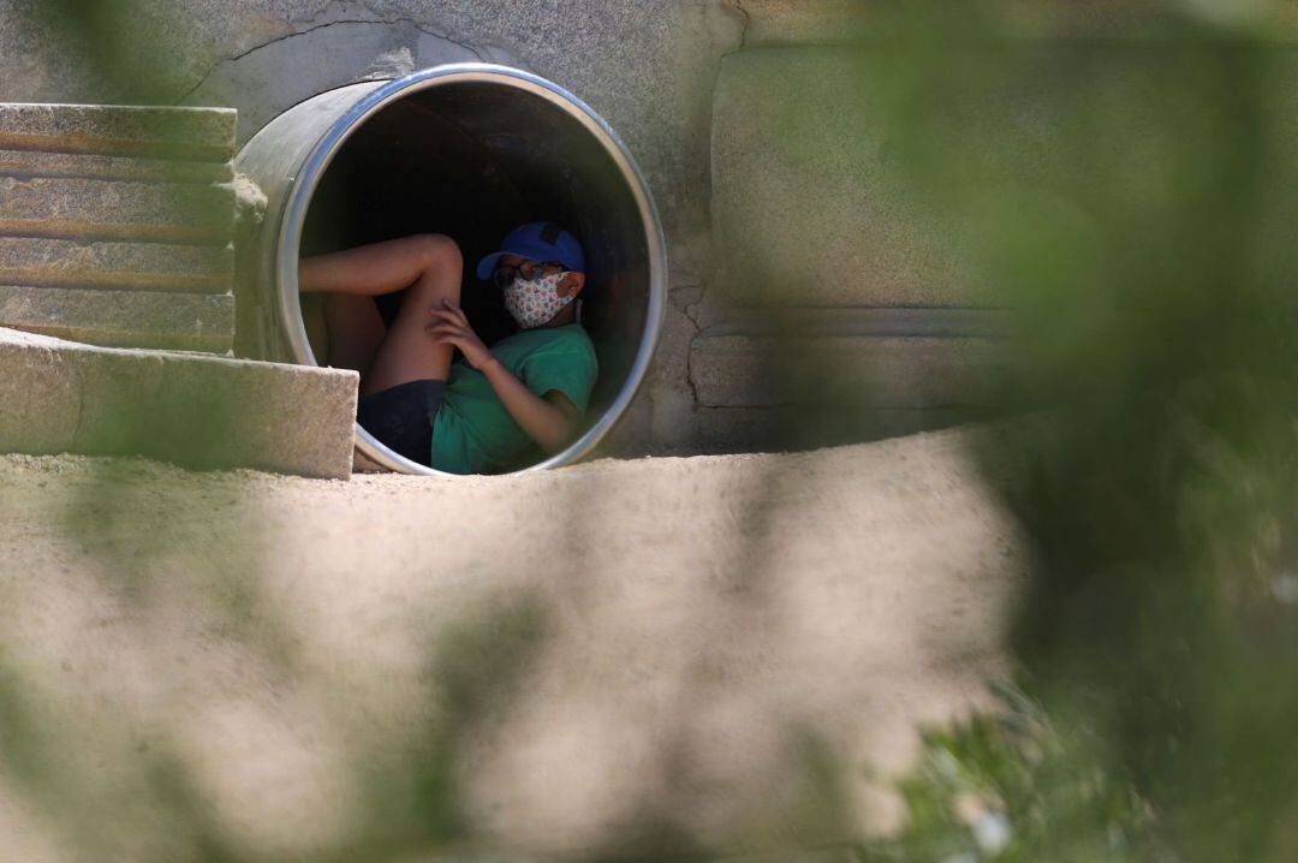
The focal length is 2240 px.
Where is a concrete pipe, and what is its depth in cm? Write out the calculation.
Position in the image: (465, 196)
Opposite edges: (236, 165), (664, 255)
Span in pixels = √((664 - 236)² + (255 - 165)²) = 437 px
True span ≈ 94.4 cm
Depth = focal length · true span / span in pixels = 2240 · 94.4 / 437 = 483.9 cm
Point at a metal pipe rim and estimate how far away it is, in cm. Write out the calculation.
Position in the image: (536, 90)
Opposite edges: (310, 156), (661, 327)
Span in pixels = √((661 - 310)² + (327 - 156)²) = 390 px
True span ≈ 76.8 cm
Depth = focal length · true span / span in pixels = 2240 · 76.8 / 390 = 441.1 cm
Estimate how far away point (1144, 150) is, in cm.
203.8
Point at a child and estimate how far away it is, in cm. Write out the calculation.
Position in the image: (435, 326)
Opposite edges: (301, 287), (590, 388)
Span in pixels = √((590 - 301)² + (388 - 287)²) = 306 px
True span ≈ 65.2 cm
Depth = focal length · true span / span in pixels = 2240 · 65.2 / 306 = 477.3 cm
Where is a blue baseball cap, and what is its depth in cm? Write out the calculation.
Position in the image: (537, 248)
Opposite edges: (477, 262), (581, 244)
Span in pixels = √((581 - 477)² + (262 - 244)²) = 106 px
True span ≈ 22.5 cm
Depth = focal length · true span / span in pixels = 2240 · 22.5 / 106 = 475.5 cm
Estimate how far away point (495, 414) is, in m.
4.785
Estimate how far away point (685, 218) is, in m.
5.129
